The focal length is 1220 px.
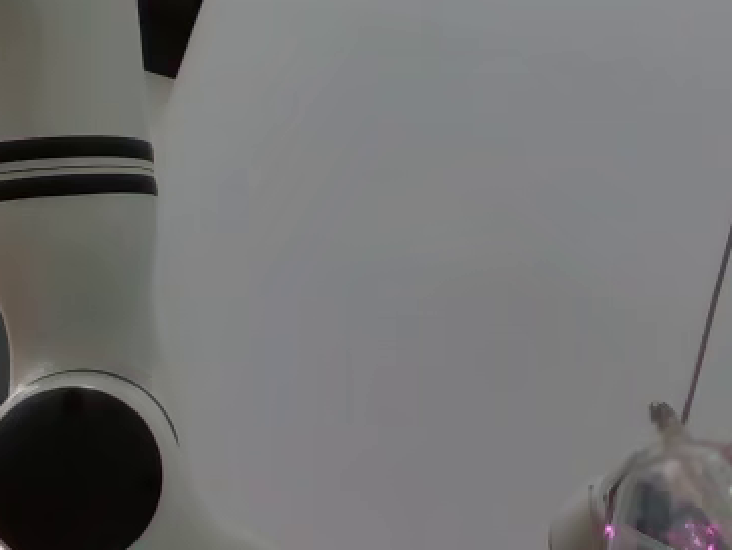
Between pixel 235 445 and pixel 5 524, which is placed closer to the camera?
pixel 5 524

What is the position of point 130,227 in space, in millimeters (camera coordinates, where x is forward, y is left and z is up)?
(439, 84, 17)

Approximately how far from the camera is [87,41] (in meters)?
0.428

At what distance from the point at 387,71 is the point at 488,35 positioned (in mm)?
70

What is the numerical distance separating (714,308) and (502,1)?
0.238 metres

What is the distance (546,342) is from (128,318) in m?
0.365

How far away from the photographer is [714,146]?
77.5 centimetres

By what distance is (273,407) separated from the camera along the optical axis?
2.425 feet

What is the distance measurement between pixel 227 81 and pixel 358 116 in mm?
86

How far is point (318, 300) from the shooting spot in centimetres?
75.2

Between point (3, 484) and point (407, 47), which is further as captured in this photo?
point (407, 47)

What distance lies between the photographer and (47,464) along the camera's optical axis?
0.423 meters

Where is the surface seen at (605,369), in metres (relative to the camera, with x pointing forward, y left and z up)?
(0.746, -0.147, -0.058)

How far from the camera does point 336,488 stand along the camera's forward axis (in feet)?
2.396

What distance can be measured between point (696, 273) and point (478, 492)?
19.3 centimetres

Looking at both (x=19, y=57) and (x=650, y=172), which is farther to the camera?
(x=650, y=172)

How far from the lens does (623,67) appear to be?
0.784 m

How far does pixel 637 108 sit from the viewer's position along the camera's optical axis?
779mm

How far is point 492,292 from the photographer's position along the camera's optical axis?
75.5 centimetres

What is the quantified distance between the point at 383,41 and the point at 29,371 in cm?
41.0

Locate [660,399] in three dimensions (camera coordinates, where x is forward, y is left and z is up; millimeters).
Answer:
(744, -179, -76)
